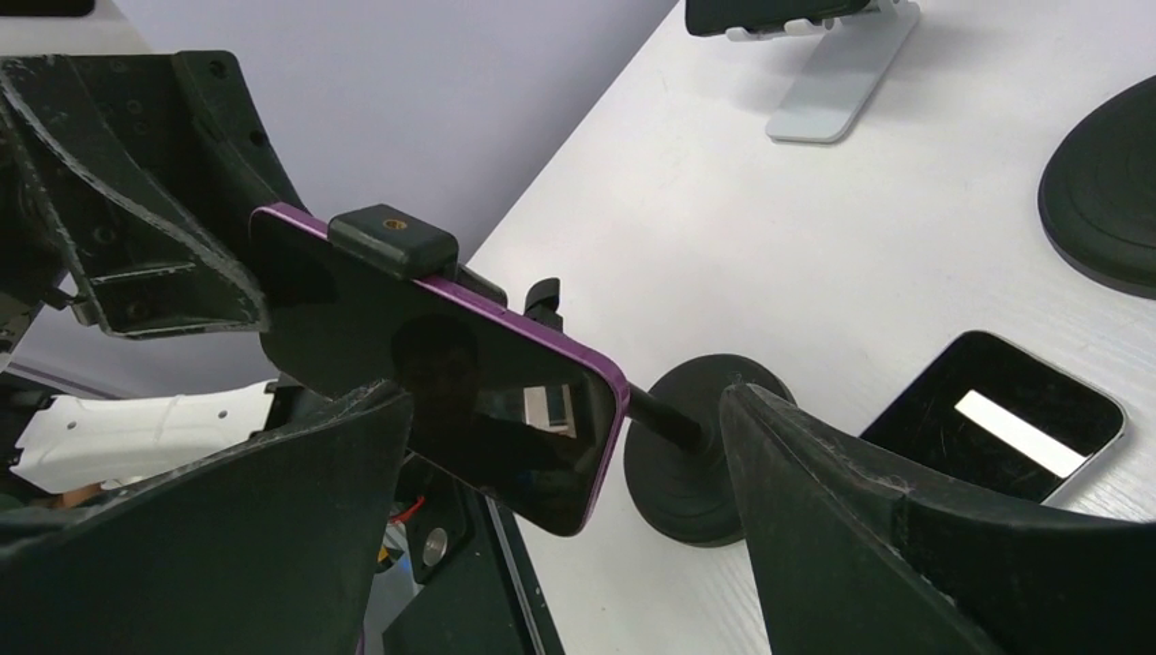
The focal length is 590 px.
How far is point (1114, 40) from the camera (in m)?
0.290
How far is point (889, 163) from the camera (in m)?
0.349
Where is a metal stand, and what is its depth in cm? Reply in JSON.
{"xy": [856, 51], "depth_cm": 40.1}
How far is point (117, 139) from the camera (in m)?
0.208
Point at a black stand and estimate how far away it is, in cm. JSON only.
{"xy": [676, 456], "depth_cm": 34.6}
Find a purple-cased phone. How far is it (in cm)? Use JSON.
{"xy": [547, 337], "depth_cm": 16.6}
